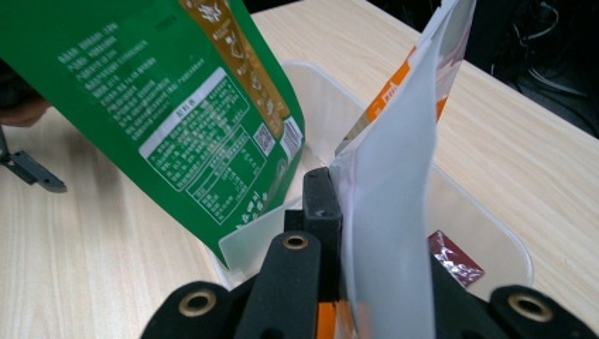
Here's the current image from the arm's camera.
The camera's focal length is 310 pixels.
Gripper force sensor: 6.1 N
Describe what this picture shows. A black gripper holds a whitish packet over a translucent plastic container on a light wood-grain table, with a large green package with white printing beside it and a small dark red shiny packet in the container.
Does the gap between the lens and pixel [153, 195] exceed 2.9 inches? Yes
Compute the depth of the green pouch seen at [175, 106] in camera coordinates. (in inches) 7.4 inches
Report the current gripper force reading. The gripper force reading is 6.1 N.
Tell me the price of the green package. I can't tell its price from the photo.
